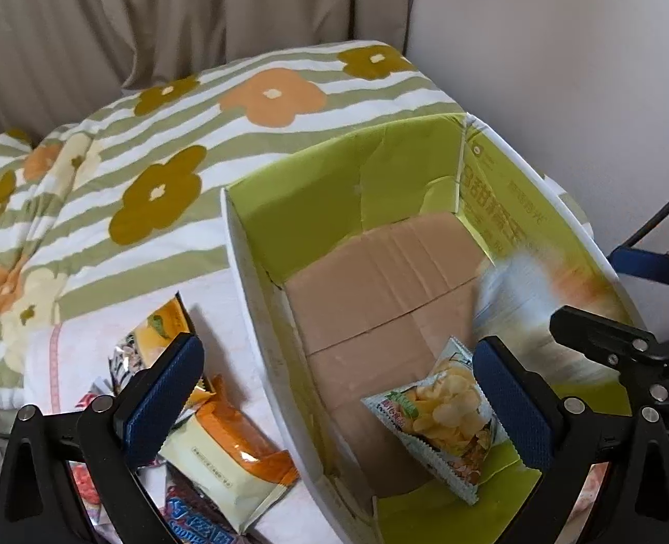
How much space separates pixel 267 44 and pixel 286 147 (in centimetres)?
59.8

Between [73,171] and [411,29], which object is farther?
[411,29]

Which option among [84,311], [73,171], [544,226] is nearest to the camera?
[544,226]

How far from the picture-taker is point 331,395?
284mm

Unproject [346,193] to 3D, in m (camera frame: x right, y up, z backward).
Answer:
(0.011, 0.076, -0.302)

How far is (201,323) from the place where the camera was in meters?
0.327

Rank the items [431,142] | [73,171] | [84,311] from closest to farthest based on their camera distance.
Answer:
1. [431,142]
2. [84,311]
3. [73,171]

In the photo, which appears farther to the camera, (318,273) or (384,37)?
(384,37)

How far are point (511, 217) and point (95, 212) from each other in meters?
0.903

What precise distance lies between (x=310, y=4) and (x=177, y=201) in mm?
865

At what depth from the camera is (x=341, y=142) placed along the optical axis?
0.263 meters

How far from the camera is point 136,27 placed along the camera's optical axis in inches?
26.47

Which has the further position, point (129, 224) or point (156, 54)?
point (156, 54)

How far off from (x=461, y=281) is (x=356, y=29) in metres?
1.205

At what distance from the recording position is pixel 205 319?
32.9cm

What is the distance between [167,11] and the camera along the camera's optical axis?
686mm

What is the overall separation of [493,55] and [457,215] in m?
0.754

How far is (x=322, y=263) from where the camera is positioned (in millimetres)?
344

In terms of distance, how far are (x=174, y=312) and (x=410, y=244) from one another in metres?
0.260

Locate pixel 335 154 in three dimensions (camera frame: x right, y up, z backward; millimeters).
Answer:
(0, 103, -268)

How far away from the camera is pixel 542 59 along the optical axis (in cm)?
55.8

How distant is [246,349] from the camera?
0.312m

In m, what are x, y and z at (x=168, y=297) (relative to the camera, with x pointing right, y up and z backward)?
(-0.199, -0.034, -0.345)
